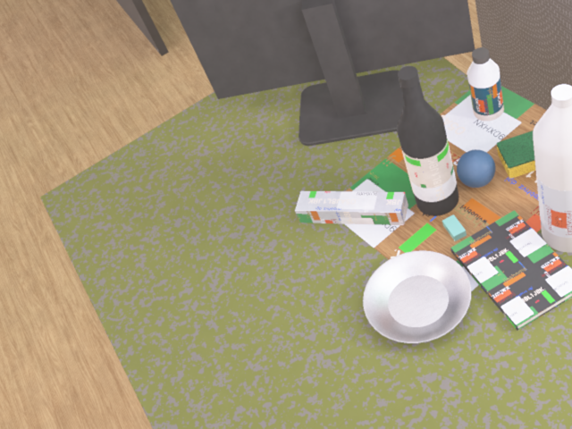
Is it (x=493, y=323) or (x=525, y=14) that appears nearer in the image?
(x=493, y=323)

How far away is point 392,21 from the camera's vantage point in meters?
1.467

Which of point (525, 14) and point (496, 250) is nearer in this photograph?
point (496, 250)

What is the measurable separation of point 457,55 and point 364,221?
151.8 cm

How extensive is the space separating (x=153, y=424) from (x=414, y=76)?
68.5 cm

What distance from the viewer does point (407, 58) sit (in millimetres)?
1530

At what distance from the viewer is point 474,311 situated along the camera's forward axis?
4.190 ft

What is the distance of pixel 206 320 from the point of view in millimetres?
1420

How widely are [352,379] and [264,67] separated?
63.1cm

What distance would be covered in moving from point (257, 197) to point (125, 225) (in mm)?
273

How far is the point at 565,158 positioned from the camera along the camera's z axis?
1.125 meters

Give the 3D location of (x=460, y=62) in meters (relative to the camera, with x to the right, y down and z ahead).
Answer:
(0.593, -0.518, 2.758)

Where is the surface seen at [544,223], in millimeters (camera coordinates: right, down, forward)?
(408, 15, 1277)

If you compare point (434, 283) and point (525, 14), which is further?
point (525, 14)

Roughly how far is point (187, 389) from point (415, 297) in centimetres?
40.1

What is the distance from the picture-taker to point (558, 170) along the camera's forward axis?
114.8cm

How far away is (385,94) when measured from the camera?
162.8cm

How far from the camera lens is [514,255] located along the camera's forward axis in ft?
4.279

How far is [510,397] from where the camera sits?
1173mm

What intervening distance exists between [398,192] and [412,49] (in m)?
0.285

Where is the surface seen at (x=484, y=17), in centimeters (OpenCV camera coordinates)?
(50.0, -49.6, 204.0)
